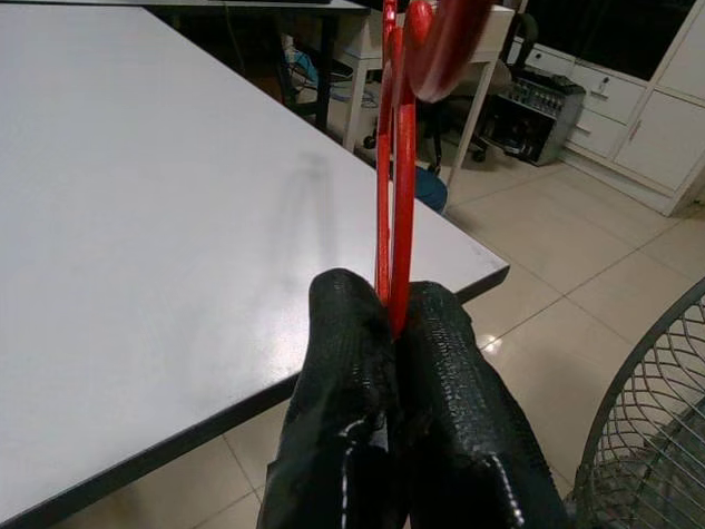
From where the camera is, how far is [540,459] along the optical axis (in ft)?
0.219

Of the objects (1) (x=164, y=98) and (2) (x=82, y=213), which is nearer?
(2) (x=82, y=213)

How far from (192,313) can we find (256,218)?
0.091 meters

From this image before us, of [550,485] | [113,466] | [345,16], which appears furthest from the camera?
[345,16]

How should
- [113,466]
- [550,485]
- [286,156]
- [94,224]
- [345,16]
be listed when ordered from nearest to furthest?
[550,485], [113,466], [94,224], [286,156], [345,16]

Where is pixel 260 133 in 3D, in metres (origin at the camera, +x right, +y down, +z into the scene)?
(-0.083, -0.117, 0.401)

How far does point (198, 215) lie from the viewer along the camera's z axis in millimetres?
288

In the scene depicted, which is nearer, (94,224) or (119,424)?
(119,424)

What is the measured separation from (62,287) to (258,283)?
9.6cm

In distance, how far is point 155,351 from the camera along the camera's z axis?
0.202m

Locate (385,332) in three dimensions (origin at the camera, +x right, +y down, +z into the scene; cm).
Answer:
(0.5, 1.1, 7.2)

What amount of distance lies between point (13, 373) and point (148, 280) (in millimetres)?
71

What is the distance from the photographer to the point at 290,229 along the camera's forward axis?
0.289 m

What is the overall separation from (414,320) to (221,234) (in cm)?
21.9

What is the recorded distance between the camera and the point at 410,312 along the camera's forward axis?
0.268 feet

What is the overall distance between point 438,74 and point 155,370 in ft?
0.587

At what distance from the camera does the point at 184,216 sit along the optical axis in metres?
0.285

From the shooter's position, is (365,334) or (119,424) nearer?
(365,334)

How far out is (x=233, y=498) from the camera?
0.806m

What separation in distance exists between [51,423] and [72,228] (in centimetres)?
13.1

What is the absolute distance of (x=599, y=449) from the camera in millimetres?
323

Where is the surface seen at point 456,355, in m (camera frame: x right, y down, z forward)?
(0.016, 0.014, 0.069)

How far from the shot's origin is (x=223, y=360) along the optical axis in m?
0.204
